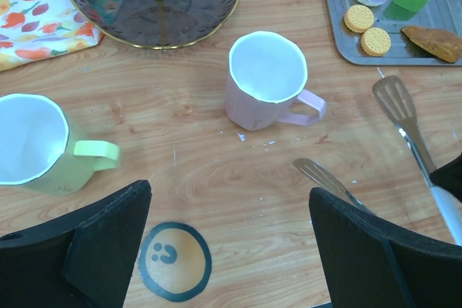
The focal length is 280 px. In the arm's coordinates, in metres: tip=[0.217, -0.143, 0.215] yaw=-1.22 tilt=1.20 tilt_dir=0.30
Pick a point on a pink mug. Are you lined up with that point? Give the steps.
Pink mug: at (268, 63)
Going straight down, the gripper lands at: (210, 224)
Error right in the picture ~ 0.059 m
Error up in the picture ~ 0.182 m
Picture right, in the arm's axes = (cos(yaw), sin(yaw)) = (cos(-1.22), sin(-1.22)) = (0.344, -0.939)
Picture up, in the arm's axes = (-sin(yaw), cos(yaw)) = (0.939, 0.344)
Move = error right * picture right + error up * picture up = 0.059 * (0.344, -0.939) + 0.182 * (0.939, 0.344) = (0.191, 0.007) m
Target = tip + move = (0.217, -0.143) + (0.191, 0.007) = (0.408, -0.136) m
Distance to move = sqrt(0.191**2 + 0.007**2) = 0.191 m
Lined up (within 0.02 m)? 0.191 >= 0.02, so no
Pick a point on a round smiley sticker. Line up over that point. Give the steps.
Round smiley sticker: at (175, 266)
Going straight down, the gripper lands at: (210, 224)
Error right in the picture ~ -0.038 m
Error up in the picture ~ -0.050 m
Picture right, in the arm's axes = (cos(yaw), sin(yaw)) = (cos(-1.22), sin(-1.22)) = (0.344, -0.939)
Picture up, in the arm's axes = (-sin(yaw), cos(yaw)) = (0.939, 0.344)
Move = error right * picture right + error up * picture up = -0.038 * (0.344, -0.939) + (-0.050) * (0.939, 0.344) = (-0.060, 0.018) m
Target = tip + move = (0.217, -0.143) + (-0.060, 0.018) = (0.157, -0.125) m
Distance to move = sqrt((-0.060)**2 + 0.018**2) = 0.063 m
Lined up already (within 0.02 m)? 0.063 >= 0.02, so no
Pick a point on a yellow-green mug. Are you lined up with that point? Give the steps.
Yellow-green mug: at (28, 151)
Going straight down, the gripper lands at: (210, 224)
Error right in the picture ~ -0.203 m
Error up in the picture ~ 0.068 m
Picture right, in the arm's axes = (cos(yaw), sin(yaw)) = (cos(-1.22), sin(-1.22)) = (0.344, -0.939)
Picture up, in the arm's axes = (-sin(yaw), cos(yaw)) = (0.939, 0.344)
Move = error right * picture right + error up * picture up = -0.203 * (0.344, -0.939) + 0.068 * (0.939, 0.344) = (-0.006, 0.214) m
Target = tip + move = (0.217, -0.143) + (-0.006, 0.214) = (0.211, 0.071) m
Distance to move = sqrt((-0.006)**2 + 0.214**2) = 0.214 m
Lined up (within 0.02 m)? 0.214 >= 0.02, so no
